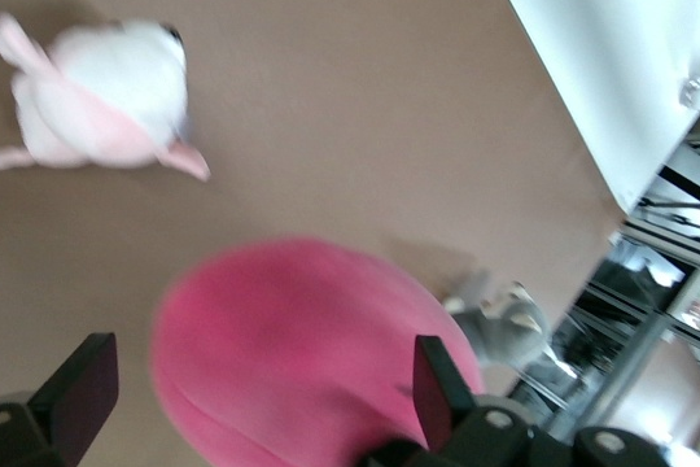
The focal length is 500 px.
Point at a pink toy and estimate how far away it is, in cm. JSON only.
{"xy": [283, 343], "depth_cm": 19.7}
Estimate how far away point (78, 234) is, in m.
0.509
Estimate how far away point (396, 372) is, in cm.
19.4
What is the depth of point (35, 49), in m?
0.314
